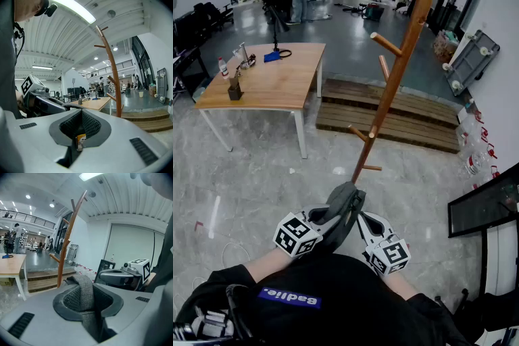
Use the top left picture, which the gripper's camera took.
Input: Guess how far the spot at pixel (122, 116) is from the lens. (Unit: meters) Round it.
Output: 1.28 meters.
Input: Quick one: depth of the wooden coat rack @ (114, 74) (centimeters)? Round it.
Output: 30 centimeters.
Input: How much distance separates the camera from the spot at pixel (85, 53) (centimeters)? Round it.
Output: 223 centimeters.
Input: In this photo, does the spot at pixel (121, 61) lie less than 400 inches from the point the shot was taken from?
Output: Yep.
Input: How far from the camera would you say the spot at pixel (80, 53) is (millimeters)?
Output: 2251 millimeters.
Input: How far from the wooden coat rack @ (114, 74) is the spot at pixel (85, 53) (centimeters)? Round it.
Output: 246 centimeters.
